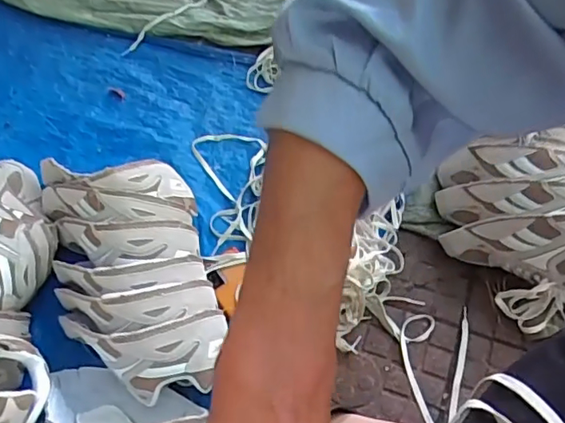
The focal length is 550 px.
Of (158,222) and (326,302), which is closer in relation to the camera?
(326,302)

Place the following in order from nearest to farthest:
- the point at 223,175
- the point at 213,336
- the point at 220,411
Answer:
the point at 220,411
the point at 213,336
the point at 223,175

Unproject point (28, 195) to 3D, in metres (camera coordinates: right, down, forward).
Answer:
(-0.395, -0.024, 0.863)

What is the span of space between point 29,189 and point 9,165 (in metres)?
0.047

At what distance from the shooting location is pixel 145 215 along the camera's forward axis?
29.00 inches

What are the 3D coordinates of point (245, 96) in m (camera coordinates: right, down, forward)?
(-0.069, -0.216, 1.041)

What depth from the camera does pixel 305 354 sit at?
22.8 cm

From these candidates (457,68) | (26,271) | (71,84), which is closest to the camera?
(457,68)

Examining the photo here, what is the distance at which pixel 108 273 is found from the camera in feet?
2.181

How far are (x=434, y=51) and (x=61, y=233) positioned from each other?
2.243 ft

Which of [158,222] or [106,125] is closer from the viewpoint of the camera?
[158,222]

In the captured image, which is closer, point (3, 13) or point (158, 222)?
point (158, 222)

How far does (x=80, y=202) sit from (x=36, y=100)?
40.2 cm

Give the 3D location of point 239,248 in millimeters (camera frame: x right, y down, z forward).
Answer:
(-66, 57, 847)

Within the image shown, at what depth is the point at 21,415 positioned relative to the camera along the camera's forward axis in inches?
23.55

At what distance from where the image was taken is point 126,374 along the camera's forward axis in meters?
0.650

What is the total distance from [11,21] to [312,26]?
1139 mm

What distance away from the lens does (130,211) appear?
28.66 inches

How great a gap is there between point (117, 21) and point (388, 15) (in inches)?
40.70

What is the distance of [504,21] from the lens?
236 mm

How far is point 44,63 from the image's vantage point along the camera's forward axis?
1103 millimetres

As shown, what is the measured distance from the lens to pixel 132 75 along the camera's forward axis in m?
1.076

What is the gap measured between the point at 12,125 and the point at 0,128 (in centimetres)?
2.1
